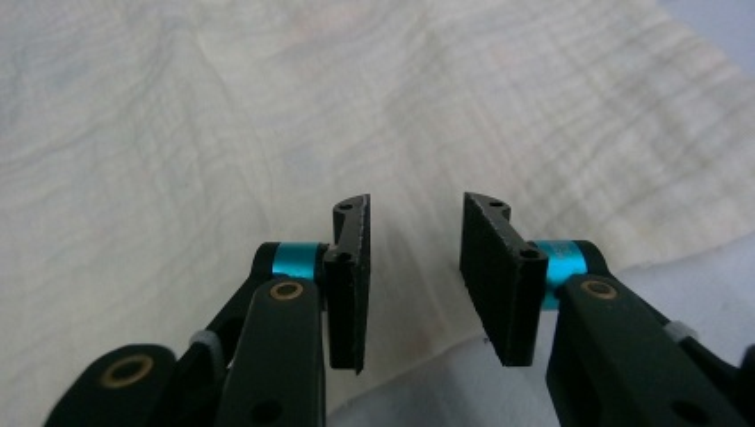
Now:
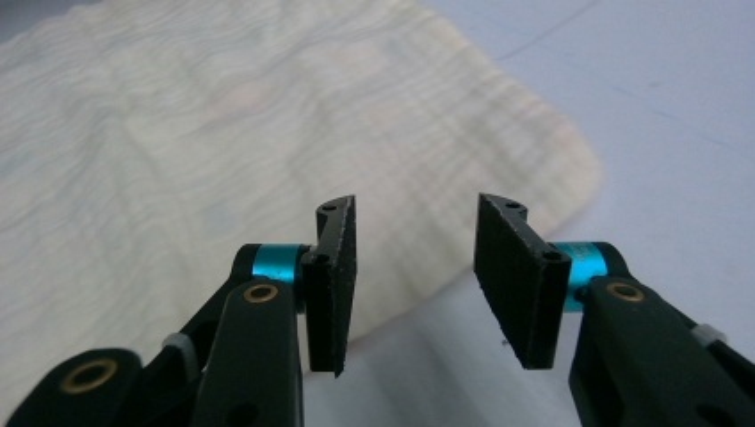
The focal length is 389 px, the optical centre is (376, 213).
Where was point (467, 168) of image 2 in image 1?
[621, 139]
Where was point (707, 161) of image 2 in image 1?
out of view
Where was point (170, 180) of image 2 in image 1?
[246, 112]
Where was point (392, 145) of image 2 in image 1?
[522, 98]
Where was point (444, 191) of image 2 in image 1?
[589, 166]
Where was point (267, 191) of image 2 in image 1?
[363, 138]
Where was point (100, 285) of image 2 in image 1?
[166, 227]
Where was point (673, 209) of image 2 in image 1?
out of view
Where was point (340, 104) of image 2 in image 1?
[456, 39]
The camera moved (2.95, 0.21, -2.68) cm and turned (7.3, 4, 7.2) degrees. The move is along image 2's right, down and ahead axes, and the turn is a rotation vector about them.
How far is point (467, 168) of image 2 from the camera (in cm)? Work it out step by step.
Match in image 1: (621, 139)
Lens distortion: small
Corrected for the turn = (621, 139) rotated by (-7.3, -4, -7.2) degrees = (573, 165)
Parallax in x = 573 - 467 = 106 px
Pixels from centre = 573 - 376 = 197 px
Depth = (focal length × move right - pixels from centre × move ahead) / parallax = (389 × 2.95 - 197 × (-2.68)) / 106 = (1147.55 - (-527.96)) / 106 = 1675.51 / 106 = 15.8 cm
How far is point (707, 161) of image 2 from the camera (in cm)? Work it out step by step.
Match in image 1: out of view, so can't triangulate
Depth ≈ 14.4 cm
